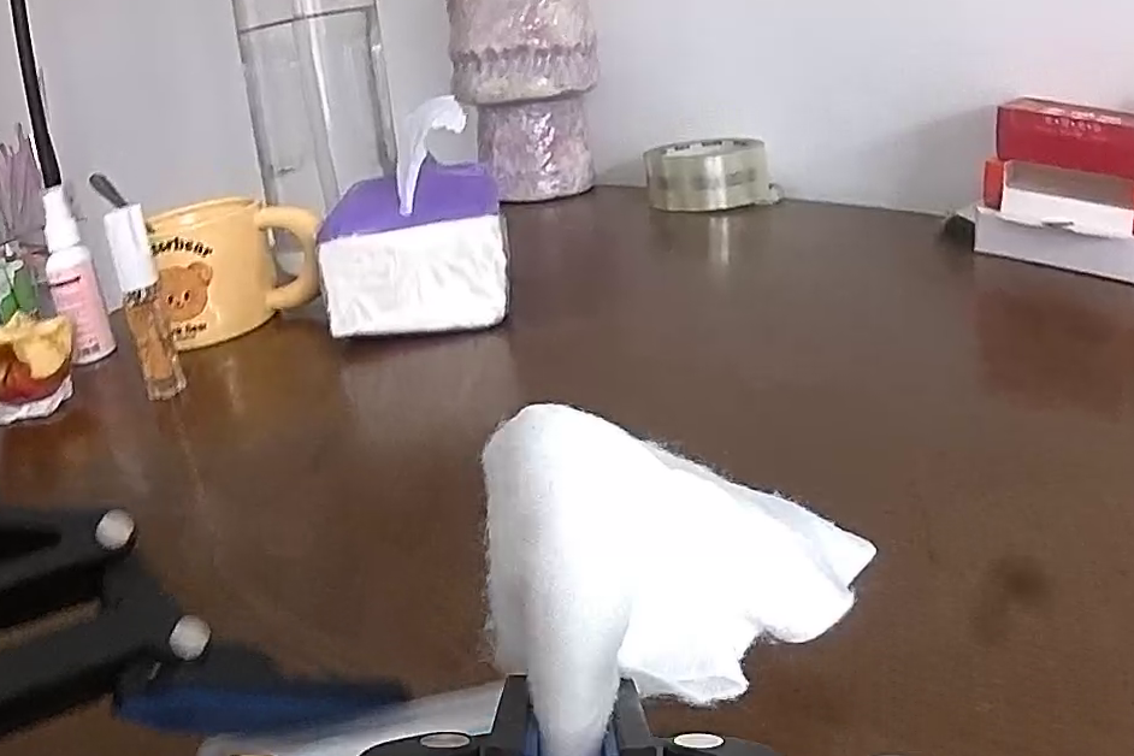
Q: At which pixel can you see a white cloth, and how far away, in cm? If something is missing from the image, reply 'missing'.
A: (643,559), 14.0 centimetres
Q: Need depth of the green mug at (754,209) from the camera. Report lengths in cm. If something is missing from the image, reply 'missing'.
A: missing
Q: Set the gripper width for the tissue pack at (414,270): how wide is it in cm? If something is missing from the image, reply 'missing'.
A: Approx. 10.3 centimetres.
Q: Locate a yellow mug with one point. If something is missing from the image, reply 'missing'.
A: (216,270)
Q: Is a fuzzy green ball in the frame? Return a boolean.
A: False
